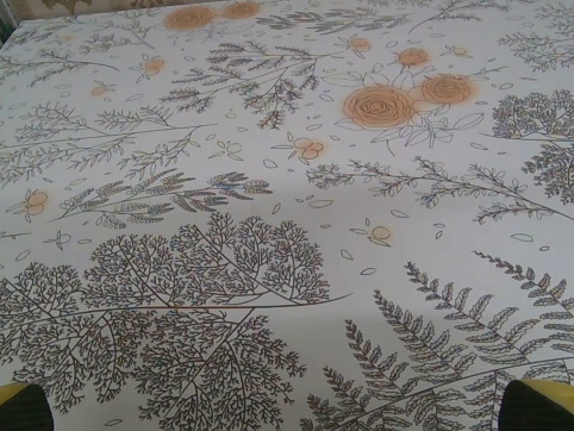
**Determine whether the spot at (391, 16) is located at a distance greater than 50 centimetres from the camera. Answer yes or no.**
No.

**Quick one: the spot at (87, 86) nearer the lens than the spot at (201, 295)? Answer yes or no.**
No.

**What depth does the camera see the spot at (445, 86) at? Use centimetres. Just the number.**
27.9

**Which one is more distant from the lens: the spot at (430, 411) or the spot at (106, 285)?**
spot at (106, 285)

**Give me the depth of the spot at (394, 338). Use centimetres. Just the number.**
17.4

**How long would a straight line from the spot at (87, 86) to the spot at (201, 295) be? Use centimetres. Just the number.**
19.7

